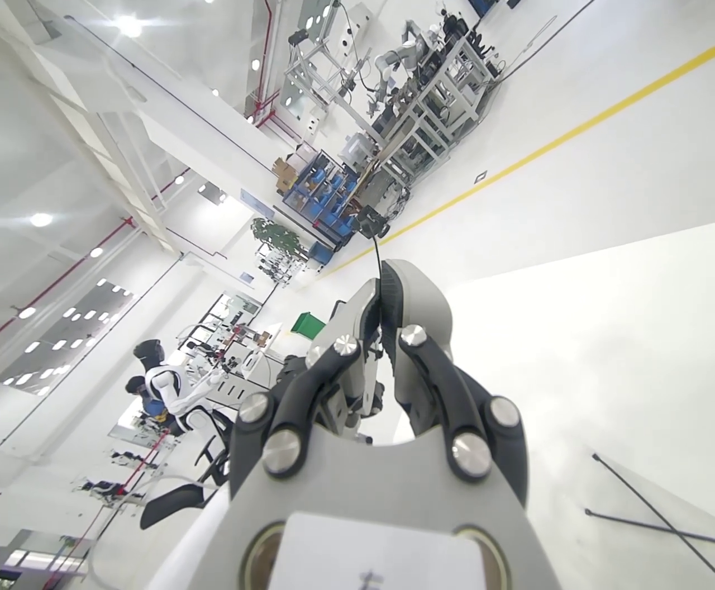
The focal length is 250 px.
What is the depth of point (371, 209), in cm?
393.5
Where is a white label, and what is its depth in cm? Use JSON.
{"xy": [324, 552], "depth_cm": 4.4}
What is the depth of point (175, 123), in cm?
398.1
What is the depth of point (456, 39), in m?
3.493
